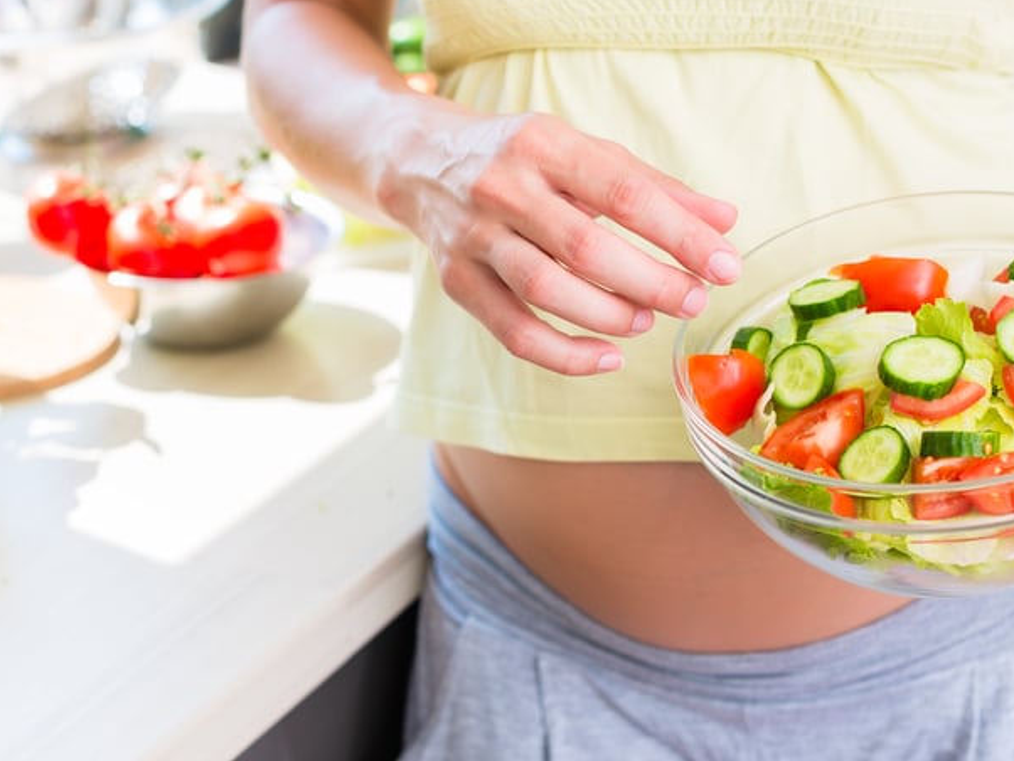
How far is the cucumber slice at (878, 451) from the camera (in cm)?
85.2
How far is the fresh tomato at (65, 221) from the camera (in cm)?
146.9
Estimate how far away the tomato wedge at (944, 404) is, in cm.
84.8
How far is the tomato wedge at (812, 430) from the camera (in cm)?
87.9
